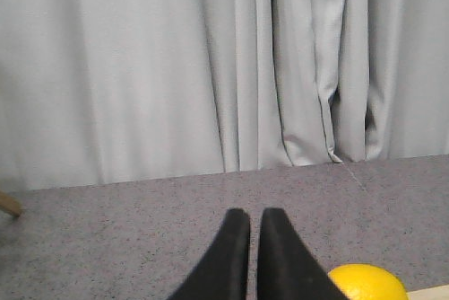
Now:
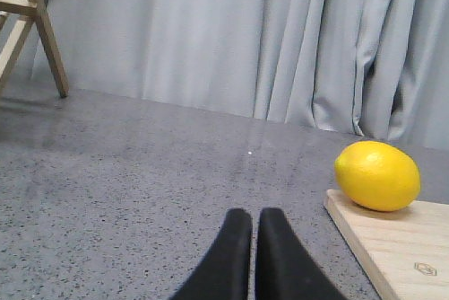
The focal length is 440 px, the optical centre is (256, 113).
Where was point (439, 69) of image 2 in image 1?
[406, 77]
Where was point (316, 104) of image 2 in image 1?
[287, 141]
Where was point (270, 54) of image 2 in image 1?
[227, 105]
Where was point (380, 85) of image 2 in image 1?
[348, 111]
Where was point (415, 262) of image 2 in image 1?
out of view
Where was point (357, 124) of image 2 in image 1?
[332, 153]
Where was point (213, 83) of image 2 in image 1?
[175, 150]
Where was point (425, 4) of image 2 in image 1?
[380, 18]
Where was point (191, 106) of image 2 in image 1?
[157, 176]
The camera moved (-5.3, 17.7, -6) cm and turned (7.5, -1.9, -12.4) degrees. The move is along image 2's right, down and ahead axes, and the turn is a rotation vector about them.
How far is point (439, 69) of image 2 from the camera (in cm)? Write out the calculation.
Same point in image 1: (406, 77)
Lens distortion: small
With the camera's turn undone = (406, 77) rotated by (-7.5, 1.9, 12.4) degrees = (421, 169)
Parallax in y = 169 - 69 = 100 px
Pixels from centre = 169 - 113 = 56 px
Depth = (focal length * move down - pixels from centre * move ahead) / parallax = (440 * 17.7 - 56 * (-6)) / 100 = (7788 - (-336)) / 100 = 8124 / 100 = 81.2 cm
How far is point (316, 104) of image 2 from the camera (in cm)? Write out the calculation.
Same point in image 1: (287, 141)
Lens distortion: small
With the camera's turn undone = (287, 141) rotated by (-7.5, 1.9, 12.4) degrees = (289, 207)
Parallax in y = 207 - 104 = 103 px
Pixels from centre = 207 - 113 = 94 px
Depth = (focal length * move down - pixels from centre * move ahead) / parallax = (440 * 17.7 - 94 * (-6)) / 103 = (7788 - (-564)) / 103 = 8352 / 103 = 81.1 cm
